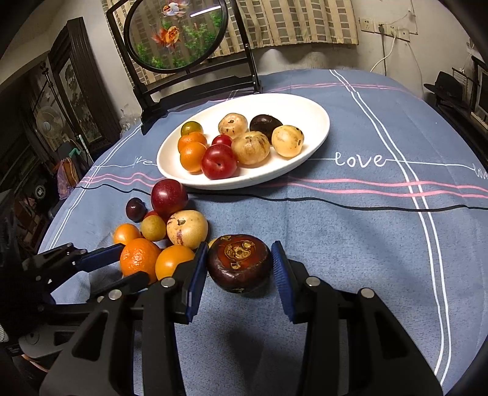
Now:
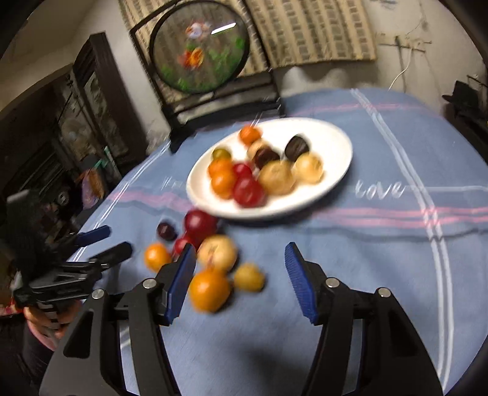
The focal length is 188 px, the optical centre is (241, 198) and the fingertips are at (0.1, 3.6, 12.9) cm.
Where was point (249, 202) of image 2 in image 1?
[220, 173]
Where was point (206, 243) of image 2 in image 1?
[175, 216]
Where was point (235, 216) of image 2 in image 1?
[206, 187]
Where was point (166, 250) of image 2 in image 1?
[135, 228]
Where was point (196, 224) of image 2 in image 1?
[164, 197]
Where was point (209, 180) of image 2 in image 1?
[178, 155]
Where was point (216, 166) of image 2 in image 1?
[186, 139]
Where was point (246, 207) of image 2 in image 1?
[218, 178]
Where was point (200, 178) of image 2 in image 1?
[170, 154]
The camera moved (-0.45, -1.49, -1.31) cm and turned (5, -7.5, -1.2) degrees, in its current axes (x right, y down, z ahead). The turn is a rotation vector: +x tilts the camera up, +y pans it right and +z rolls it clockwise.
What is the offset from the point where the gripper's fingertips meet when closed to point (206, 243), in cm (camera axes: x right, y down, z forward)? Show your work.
Match in image 1: (175, 216)
Lens distortion: too large to triangulate
Depth by eye ≈ 19.0 cm
Right of the camera ≈ -3.7 cm
Down from the camera ≈ 4.7 cm
Offset = (right, down, depth) − fingertips = (-3.7, 4.7, 19.0) − (0.1, 3.6, 12.9) = (-3.8, 1.1, 6.1) cm
Between the fingers? no
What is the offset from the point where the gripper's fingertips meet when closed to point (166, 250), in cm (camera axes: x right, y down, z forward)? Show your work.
Match in image 1: (135, 228)
Lens distortion: too large to triangulate
Depth by eye ≈ 21.3 cm
Right of the camera ≈ -9.3 cm
Down from the camera ≈ 6.4 cm
Offset = (right, down, depth) − fingertips = (-9.3, 6.4, 21.3) − (0.1, 3.6, 12.9) = (-9.4, 2.8, 8.4) cm
Between the fingers? no
